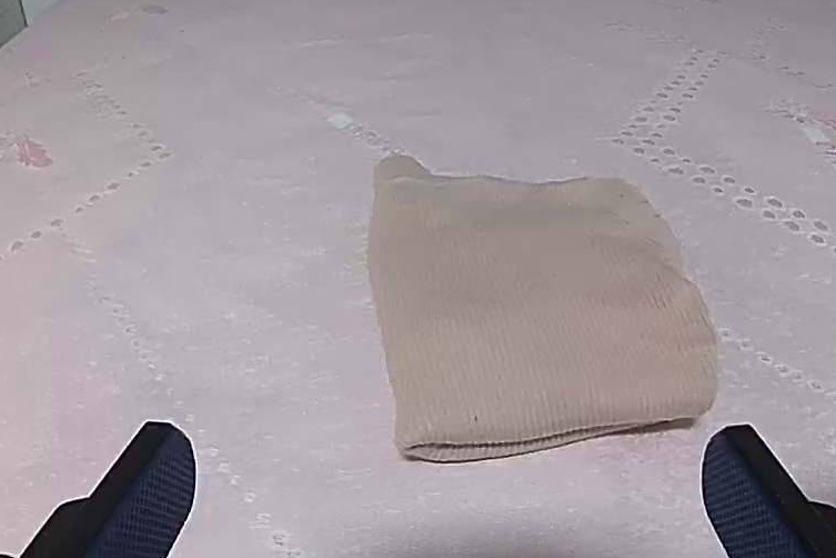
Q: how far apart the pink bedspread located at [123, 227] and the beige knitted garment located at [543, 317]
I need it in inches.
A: 16.2
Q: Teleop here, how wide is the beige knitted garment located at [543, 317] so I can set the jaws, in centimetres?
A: 19.5
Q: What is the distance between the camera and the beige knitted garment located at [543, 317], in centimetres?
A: 39.7
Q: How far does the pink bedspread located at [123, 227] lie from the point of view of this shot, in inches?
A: 23.2
